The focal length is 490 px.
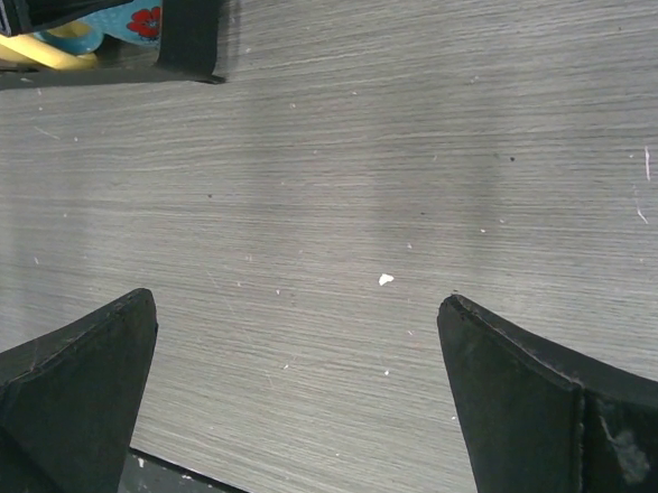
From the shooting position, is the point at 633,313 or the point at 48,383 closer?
the point at 48,383

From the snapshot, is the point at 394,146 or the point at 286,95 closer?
the point at 394,146

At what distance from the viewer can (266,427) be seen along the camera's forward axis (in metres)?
0.373

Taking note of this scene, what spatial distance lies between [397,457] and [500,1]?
0.939ft

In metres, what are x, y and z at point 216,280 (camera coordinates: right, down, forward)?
(-0.088, 0.027, 0.375)

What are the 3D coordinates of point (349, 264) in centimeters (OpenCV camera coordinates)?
(1.3, 1.2, 32.5)

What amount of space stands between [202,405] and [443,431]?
0.654 feet

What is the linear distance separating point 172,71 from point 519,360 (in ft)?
0.896

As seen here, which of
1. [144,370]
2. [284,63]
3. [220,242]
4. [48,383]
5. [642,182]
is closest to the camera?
[48,383]

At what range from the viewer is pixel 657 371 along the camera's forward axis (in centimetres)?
25.8

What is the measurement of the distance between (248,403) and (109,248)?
0.609ft

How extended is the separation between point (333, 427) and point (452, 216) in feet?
0.565

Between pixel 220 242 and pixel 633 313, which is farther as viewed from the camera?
pixel 220 242

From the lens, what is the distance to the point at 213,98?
0.353 meters

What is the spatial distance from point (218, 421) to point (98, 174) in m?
0.238

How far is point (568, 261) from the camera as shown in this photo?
0.268 meters

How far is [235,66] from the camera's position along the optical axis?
0.341m

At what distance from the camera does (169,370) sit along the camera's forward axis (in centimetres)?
41.1

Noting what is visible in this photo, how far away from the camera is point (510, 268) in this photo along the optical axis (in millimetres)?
282

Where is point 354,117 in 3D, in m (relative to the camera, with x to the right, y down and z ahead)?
(0.016, -0.082, 0.309)

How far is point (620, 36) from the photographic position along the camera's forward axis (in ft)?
0.803

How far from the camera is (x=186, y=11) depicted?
11.42 inches

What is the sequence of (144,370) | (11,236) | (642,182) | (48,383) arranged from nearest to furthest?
(48,383) < (144,370) < (642,182) < (11,236)
